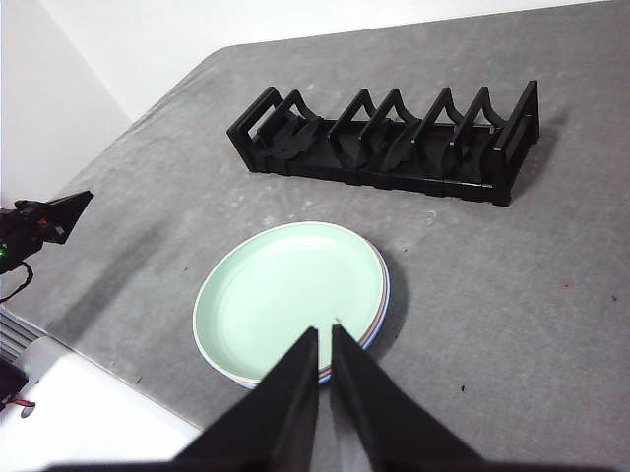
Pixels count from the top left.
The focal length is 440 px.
> Please determine whether the rack near (389, 144) is closer to the camera than point (392, 65).
yes
> Please determine whether point (142, 27) is closer to the camera than the green plate near (286, 294).
no
> Please determine whether point (45, 22) is closer to the camera than point (594, 378).
no
> Please determine whether point (142, 156) is closer to the camera than point (70, 84).
yes
> depth of point (167, 142)
(in cm) No need to be exact.
89cm
> The rack near (389, 144) and point (45, 22): distance in cm? No need to be exact.
138cm
